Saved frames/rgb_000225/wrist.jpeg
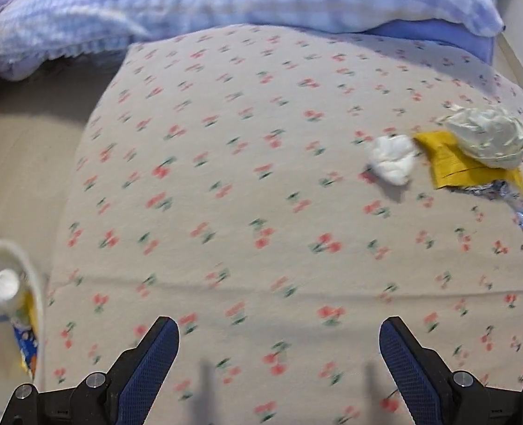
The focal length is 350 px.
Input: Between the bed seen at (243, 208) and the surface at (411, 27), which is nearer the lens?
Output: The bed seen at (243, 208).
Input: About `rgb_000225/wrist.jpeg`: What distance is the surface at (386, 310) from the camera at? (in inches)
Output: About 6.1 in.
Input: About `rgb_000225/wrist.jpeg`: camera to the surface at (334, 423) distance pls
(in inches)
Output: About 5.0 in.
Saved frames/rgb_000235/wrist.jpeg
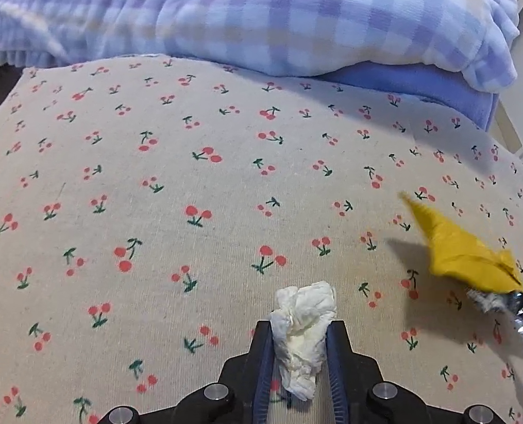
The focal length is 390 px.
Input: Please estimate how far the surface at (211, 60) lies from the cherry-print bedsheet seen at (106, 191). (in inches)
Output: About 6.5 in.
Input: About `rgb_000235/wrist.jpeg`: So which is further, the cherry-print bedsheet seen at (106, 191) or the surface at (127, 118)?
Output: The surface at (127, 118).
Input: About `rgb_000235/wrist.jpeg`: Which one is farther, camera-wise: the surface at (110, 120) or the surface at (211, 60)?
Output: The surface at (211, 60).
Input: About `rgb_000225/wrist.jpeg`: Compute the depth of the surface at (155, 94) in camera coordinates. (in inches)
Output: About 10.0 in.
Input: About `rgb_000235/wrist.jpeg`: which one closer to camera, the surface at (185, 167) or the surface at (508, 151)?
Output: The surface at (185, 167).
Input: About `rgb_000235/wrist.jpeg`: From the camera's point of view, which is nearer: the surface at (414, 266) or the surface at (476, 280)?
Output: The surface at (476, 280).
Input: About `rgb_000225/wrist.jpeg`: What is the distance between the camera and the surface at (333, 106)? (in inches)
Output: About 9.1 in.
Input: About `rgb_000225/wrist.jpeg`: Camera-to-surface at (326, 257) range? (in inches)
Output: About 6.8 in.
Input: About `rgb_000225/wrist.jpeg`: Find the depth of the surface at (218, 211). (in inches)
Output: About 7.4 in.
